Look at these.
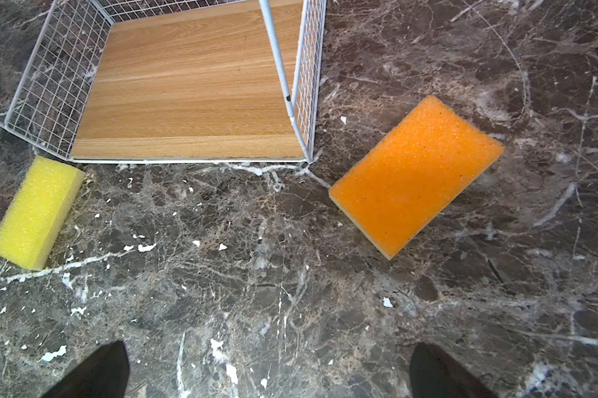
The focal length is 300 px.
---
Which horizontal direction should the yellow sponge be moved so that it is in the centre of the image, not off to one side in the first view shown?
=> right
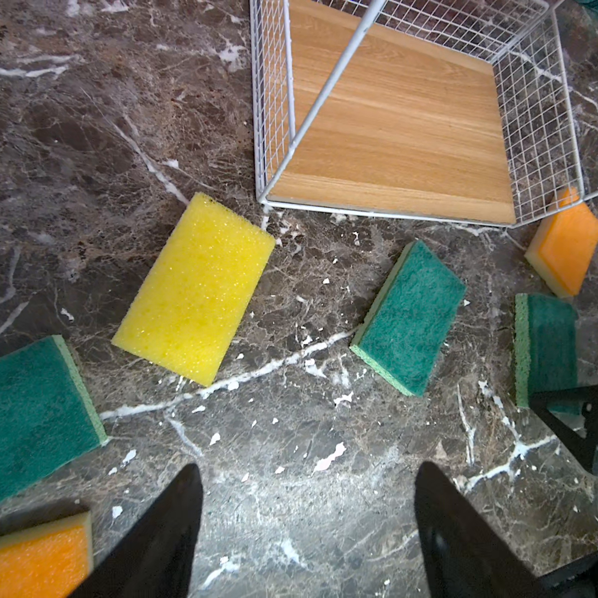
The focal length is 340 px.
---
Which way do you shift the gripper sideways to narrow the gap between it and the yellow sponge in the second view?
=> left
